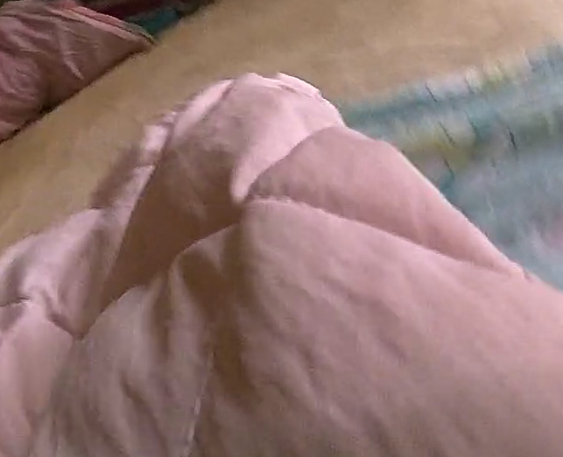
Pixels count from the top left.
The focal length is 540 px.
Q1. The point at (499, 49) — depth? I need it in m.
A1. It's roughly 0.420 m from the lens.

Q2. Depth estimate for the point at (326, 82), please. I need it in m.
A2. Approximately 0.499 m.

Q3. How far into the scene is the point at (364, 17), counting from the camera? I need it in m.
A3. Close to 0.625 m.

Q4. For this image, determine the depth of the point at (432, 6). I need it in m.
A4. Estimated at 0.570 m.

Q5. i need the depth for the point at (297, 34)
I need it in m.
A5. Its depth is about 0.679 m.

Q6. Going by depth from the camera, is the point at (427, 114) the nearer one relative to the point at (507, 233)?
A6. no

